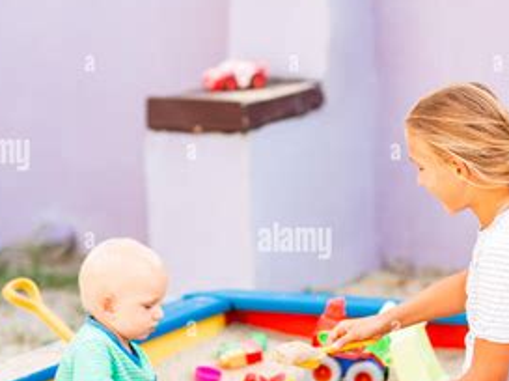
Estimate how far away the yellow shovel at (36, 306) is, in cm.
334.0
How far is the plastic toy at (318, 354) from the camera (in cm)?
304.3
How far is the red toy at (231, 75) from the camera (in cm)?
497.7
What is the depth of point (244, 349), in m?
3.797
